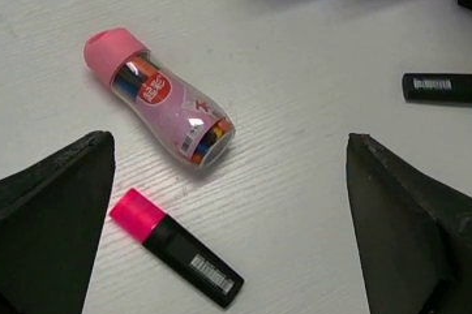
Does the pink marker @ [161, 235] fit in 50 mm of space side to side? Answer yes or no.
yes
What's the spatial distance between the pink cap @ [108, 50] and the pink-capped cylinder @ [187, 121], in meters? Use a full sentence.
distance from the pink cap @ [108, 50] to the pink-capped cylinder @ [187, 121] is roughly 0.083 m
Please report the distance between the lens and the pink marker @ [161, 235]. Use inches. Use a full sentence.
In camera coordinates, the pink marker @ [161, 235] has a depth of 14.0 in.
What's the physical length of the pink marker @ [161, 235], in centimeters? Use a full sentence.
The span of the pink marker @ [161, 235] along its longest direction is 10.4 cm.
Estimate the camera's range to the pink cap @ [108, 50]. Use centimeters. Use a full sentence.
The distance from the camera to the pink cap @ [108, 50] is 38.3 cm.
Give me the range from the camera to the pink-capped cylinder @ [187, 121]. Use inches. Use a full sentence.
Seen from the camera, the pink-capped cylinder @ [187, 121] lies at a depth of 14.3 in.
